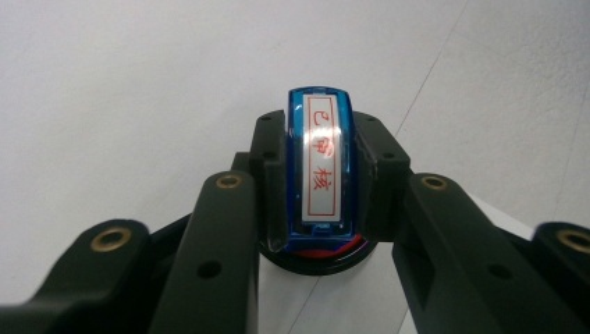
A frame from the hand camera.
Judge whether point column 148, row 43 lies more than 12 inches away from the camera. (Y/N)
N
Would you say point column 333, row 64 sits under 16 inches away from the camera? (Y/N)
Y
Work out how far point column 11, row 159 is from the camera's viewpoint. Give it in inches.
Roughly 5.5 inches from the viewpoint.
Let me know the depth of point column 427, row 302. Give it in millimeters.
Estimated at 68 millimeters.
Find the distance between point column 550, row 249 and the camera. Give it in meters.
Close to 0.061 meters.
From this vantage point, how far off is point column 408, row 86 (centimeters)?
Maybe 17.9 centimeters.
